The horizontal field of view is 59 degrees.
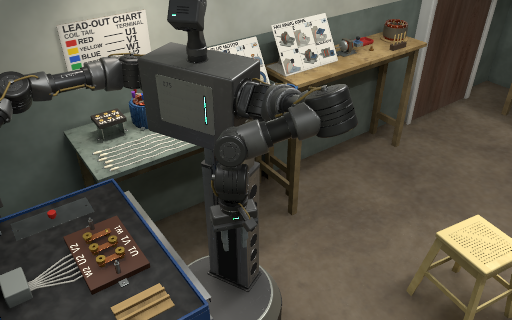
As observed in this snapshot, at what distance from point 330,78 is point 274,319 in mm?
1474

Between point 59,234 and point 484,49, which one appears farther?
point 484,49

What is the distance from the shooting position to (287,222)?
2.87 metres

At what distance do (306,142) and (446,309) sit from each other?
152.0 cm

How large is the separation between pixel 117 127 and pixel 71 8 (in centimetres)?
58.5

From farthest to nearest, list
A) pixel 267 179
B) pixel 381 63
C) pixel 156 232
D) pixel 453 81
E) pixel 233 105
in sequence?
pixel 453 81, pixel 267 179, pixel 381 63, pixel 156 232, pixel 233 105

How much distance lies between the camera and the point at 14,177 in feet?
7.24

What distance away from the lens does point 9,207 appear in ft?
7.42

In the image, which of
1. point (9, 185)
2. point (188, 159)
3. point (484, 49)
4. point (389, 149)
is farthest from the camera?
point (484, 49)

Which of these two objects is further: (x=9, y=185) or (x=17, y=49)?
(x=9, y=185)

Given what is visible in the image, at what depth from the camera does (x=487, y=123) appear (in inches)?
154.13

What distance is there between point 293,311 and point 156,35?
1.57m

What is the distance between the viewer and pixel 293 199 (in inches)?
112.34

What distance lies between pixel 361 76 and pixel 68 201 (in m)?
2.48

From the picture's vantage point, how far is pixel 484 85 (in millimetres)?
4549

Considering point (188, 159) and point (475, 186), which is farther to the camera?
point (475, 186)

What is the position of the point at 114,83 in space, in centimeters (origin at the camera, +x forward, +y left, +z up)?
(150.1, 46.8, 25.3)

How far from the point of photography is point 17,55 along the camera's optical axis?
196.7 cm

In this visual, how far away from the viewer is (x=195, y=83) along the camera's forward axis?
1.37 meters

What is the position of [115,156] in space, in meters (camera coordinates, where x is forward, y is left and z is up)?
(2.057, 0.637, 0.016)

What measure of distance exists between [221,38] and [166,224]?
119.1 centimetres

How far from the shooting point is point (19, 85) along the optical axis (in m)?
1.35

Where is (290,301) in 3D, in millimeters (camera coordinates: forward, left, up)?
(2369, -180, -739)
